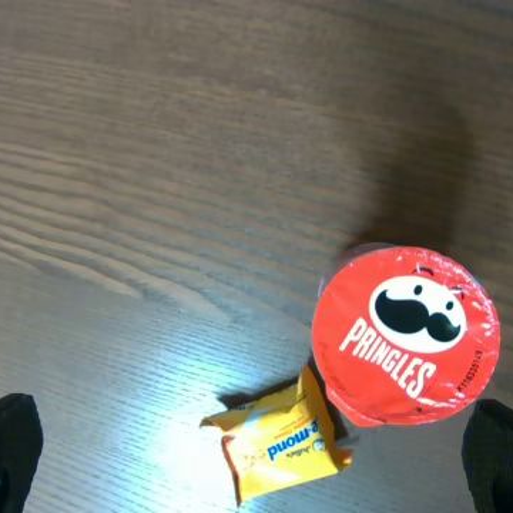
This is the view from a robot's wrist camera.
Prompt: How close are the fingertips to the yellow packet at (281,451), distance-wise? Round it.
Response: 18 cm

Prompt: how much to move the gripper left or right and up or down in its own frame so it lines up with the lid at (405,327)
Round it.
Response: right 6 cm, down 3 cm

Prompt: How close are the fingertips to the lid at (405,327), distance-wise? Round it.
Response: 11 cm

